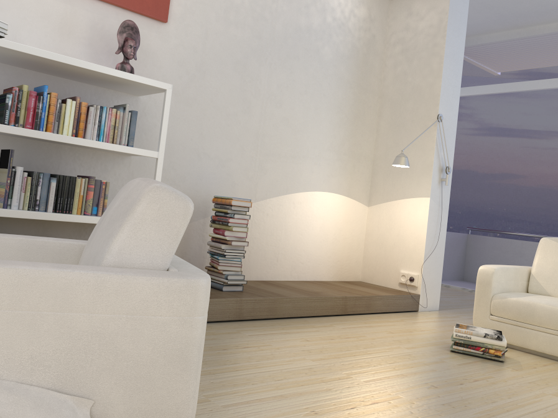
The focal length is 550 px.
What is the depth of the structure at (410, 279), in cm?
531.9
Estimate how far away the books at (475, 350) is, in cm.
369.8
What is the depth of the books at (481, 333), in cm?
370.4
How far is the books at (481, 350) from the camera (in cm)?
368.6
